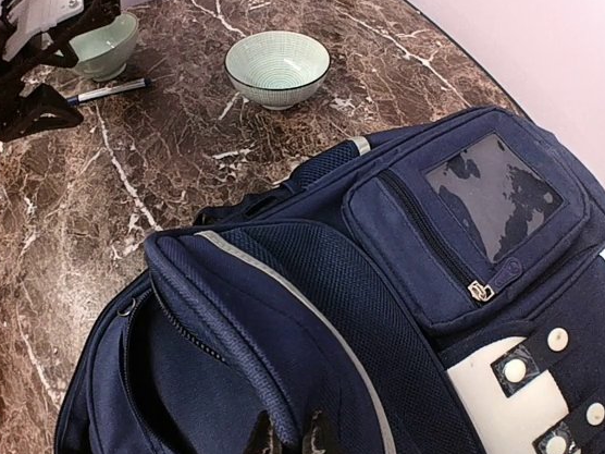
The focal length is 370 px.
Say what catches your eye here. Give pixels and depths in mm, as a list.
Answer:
- white striped bowl [278,68]: 400 mm

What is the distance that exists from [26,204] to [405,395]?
411 millimetres

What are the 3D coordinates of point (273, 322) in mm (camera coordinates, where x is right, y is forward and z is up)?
(-8, 106, -28)

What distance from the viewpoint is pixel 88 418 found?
0.18m

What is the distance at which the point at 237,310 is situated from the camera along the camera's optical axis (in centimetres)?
9.5

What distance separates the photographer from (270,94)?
13.81 inches

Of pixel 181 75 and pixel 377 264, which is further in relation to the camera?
pixel 181 75

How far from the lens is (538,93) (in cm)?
42.6

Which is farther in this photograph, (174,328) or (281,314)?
(174,328)

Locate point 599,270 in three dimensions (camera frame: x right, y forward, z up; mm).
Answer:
(206, 202, -28)

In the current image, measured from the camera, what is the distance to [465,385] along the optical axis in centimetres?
18.9

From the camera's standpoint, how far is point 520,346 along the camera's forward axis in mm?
191

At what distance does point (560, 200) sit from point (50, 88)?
0.40 m

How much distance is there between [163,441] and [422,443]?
0.447ft

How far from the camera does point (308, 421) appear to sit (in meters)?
0.08

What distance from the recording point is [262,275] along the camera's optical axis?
0.13 m

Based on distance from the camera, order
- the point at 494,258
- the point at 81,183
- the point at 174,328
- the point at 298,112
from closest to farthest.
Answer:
1. the point at 174,328
2. the point at 494,258
3. the point at 81,183
4. the point at 298,112

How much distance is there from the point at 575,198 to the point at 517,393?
149 mm
